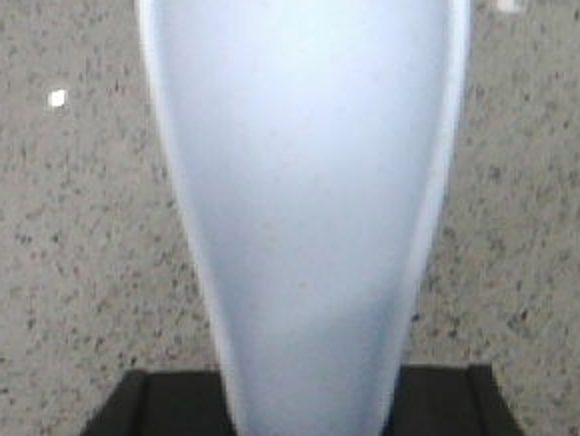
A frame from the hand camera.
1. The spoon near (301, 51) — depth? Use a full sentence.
In camera coordinates, the spoon near (301, 51) has a depth of 111 millimetres.
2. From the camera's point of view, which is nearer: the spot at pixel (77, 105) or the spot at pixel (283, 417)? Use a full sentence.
Of the spot at pixel (77, 105) and the spot at pixel (283, 417), the one in front from the camera's view is the spot at pixel (283, 417).
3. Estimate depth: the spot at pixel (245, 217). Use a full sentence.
The distance between the lens and the spot at pixel (245, 217) is 115 millimetres.
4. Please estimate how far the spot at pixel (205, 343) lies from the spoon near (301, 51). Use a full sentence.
The Euclidean distance from the spot at pixel (205, 343) to the spoon near (301, 51) measures 217 millimetres.
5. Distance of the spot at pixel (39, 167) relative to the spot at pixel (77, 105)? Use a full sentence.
The segment joining the spot at pixel (77, 105) and the spot at pixel (39, 167) has a length of 26 millimetres.
